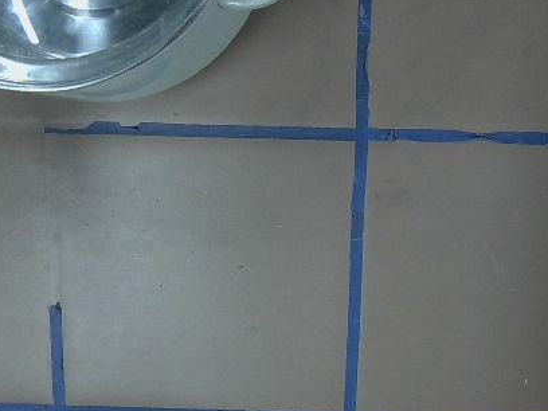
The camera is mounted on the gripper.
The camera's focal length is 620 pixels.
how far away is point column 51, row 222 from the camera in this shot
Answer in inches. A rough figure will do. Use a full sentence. The camera is separated from point column 51, row 222 by 20 in.
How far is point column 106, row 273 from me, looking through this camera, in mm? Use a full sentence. Point column 106, row 273 sits 518 mm from the camera.
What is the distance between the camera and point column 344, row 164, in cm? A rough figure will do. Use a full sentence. Seen from the camera, point column 344, row 164 lies at a depth of 49 cm.
